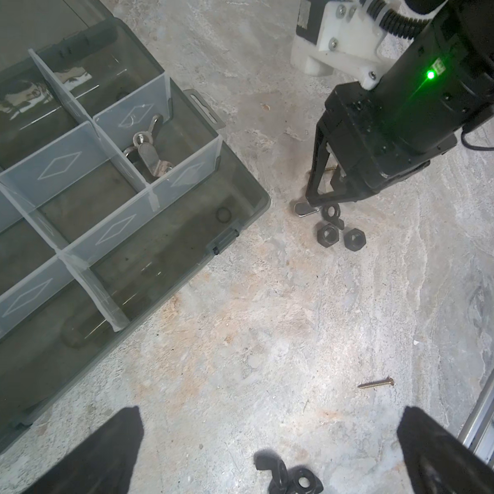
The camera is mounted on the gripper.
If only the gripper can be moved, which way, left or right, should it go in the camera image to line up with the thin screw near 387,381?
Right.
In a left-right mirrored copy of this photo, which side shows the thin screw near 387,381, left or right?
Left.
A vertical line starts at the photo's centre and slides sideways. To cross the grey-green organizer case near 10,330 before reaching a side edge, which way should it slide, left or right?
Left.
